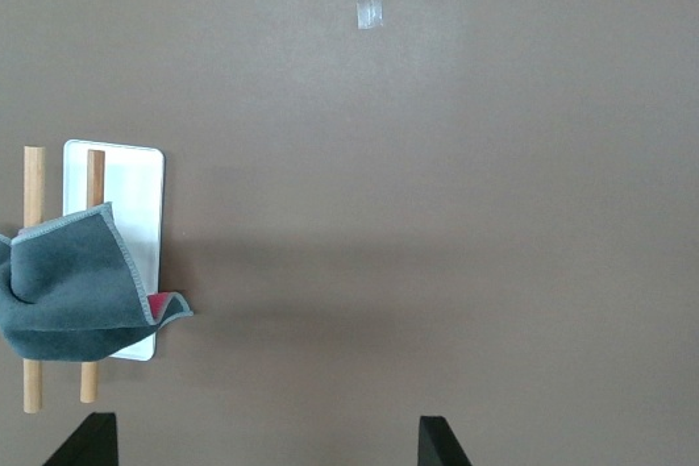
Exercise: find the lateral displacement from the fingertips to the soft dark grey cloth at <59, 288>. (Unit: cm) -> 19.9cm to the left
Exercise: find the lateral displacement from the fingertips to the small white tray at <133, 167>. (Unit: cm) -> 17.2cm to the left
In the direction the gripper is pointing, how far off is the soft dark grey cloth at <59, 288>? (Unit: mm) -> Roughly 272mm
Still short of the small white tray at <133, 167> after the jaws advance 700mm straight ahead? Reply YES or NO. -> NO
